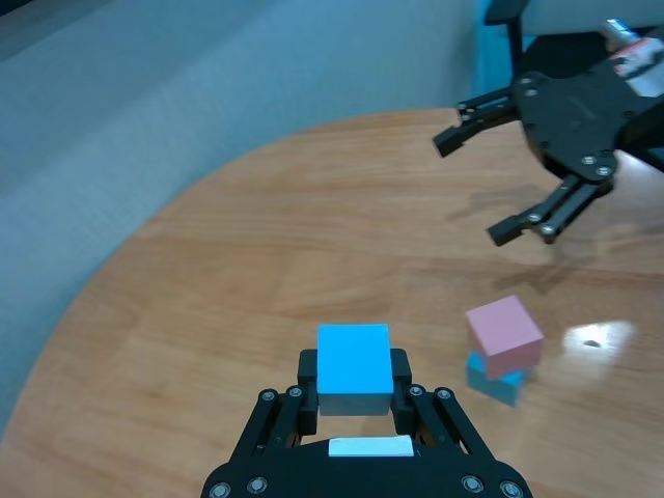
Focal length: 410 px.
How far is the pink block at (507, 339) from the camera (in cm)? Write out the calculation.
Physical size ≈ 3.8 cm
Opposite edges: (494, 302), (518, 369)
Size in pixels = √((518 − 494)² + (369 − 302)²) = 71 px
Depth = focal length × physical size ÷ size in pixels = 410 × 3.8 ÷ 71 = 21.9 cm
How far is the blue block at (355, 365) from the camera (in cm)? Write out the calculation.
Physical size ≈ 3.5 cm
Opposite edges: (355, 325), (355, 415)
Size in pixels = 415 − 325 = 90 px
Depth = focal length × physical size ÷ size in pixels = 410 × 3.5 ÷ 90 = 15.9 cm
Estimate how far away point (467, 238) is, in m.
0.34
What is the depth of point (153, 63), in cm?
47.0
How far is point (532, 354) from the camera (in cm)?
21.7
